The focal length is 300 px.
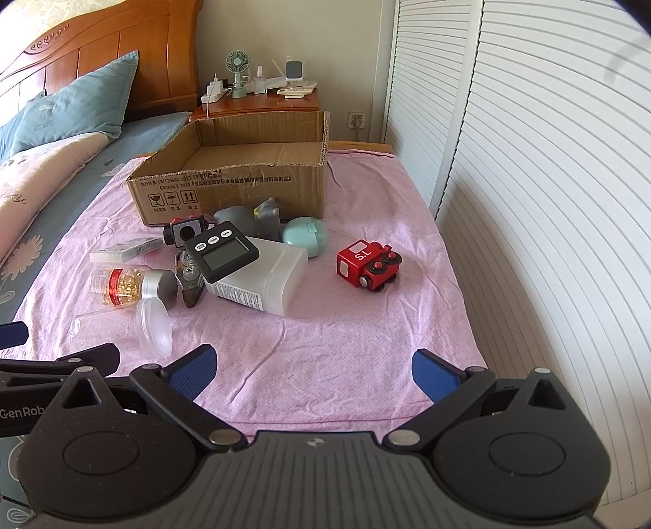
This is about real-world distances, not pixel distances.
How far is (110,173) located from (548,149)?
1017mm

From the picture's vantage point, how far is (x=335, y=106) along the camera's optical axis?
50.78 inches

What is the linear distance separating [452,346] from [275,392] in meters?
0.159

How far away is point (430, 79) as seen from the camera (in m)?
0.750

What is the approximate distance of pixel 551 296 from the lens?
346 mm

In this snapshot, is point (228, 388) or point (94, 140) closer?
point (228, 388)

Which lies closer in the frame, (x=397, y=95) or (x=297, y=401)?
(x=297, y=401)

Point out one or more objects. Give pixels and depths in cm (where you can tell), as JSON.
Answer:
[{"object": "open cardboard box", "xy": [236, 185], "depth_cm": 33.1}, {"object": "clear empty jar", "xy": [130, 330]}, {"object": "teal case", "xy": [305, 236], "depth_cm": 32.4}, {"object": "white bottle", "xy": [265, 277], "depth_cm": 25.7}, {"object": "red toy train", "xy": [368, 265], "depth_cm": 28.6}, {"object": "black timer", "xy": [222, 252], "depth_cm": 26.1}]

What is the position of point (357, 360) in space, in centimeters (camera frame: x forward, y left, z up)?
(24.7, -3.6, -6.8)

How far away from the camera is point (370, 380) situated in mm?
233

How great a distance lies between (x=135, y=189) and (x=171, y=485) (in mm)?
387

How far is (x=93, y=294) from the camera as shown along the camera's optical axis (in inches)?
11.54

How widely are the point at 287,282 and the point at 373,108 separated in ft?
4.475

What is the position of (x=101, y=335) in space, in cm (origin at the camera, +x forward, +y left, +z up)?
(25.5, 22.2, -5.9)

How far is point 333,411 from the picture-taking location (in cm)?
21.5

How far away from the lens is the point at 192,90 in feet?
3.294

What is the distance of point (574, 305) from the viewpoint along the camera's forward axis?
29.5cm

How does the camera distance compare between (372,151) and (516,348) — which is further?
(372,151)
